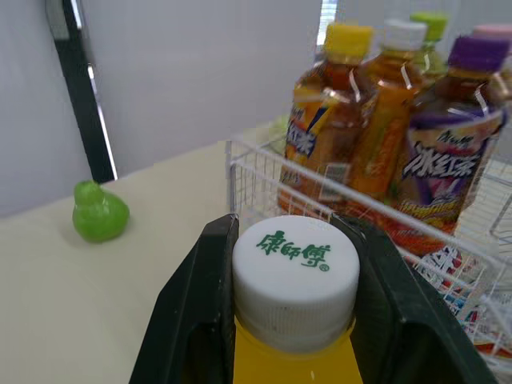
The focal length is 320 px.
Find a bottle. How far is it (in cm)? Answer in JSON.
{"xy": [458, 115], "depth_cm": 19.5}
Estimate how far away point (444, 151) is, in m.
0.207
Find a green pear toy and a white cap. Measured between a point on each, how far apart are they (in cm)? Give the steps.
Green pear toy: at (100, 214), depth ≈ 42.9 cm
White cap: at (296, 264), depth ≈ 7.2 cm
Difference across the image ≈ 22.5 cm
Depth difference = 42.9 - 7.2 = 35.7 cm
Total distance = √(difference across the image² + depth difference²) = √(22.5² + 35.7²) = 42.2 cm
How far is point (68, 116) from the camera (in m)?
0.600
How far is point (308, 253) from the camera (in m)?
0.075
